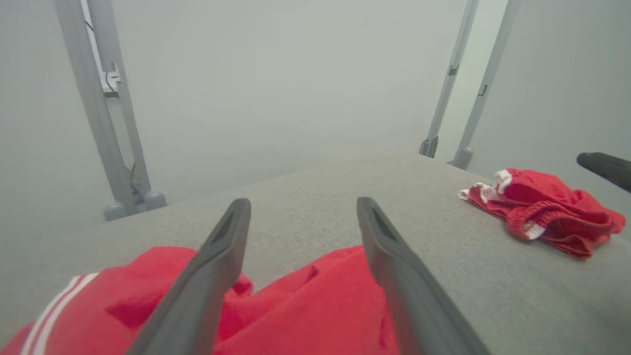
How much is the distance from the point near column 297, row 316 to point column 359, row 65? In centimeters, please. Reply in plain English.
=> The vector from the point near column 297, row 316 to point column 359, row 65 has a length of 74 centimetres.
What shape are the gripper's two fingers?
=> They are long and narrow, tapering toward their tips.
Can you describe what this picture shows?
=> Two dark gripper fingers point over a grey surface with red and white cloth items in front and to the right, with pale walls and grey posts behind.
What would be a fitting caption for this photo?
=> A gripper reaches over red fabric on a grey surface.
